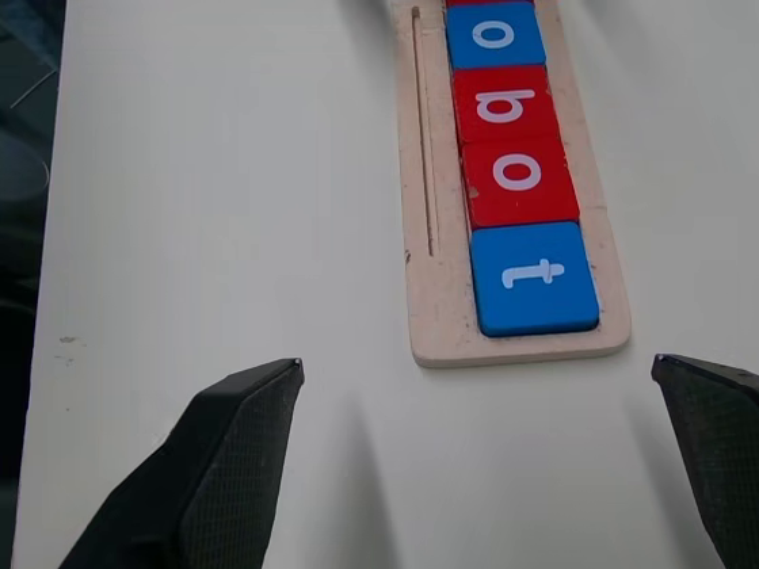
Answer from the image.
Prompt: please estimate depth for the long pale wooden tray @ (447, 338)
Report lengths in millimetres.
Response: 146

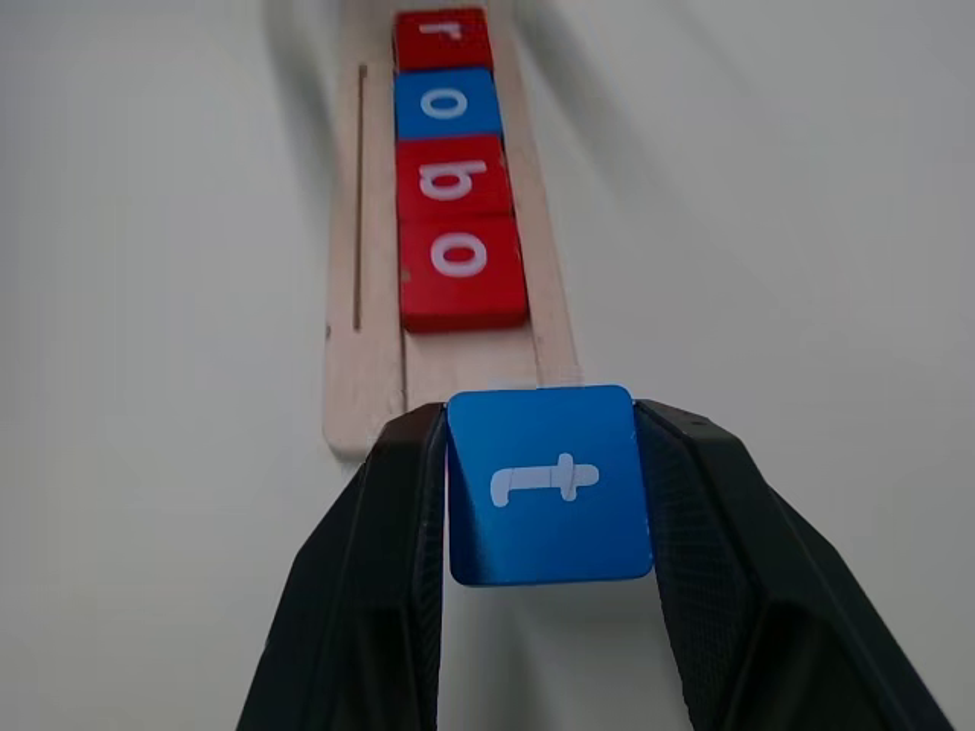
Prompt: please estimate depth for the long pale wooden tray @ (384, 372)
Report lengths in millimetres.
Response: 151

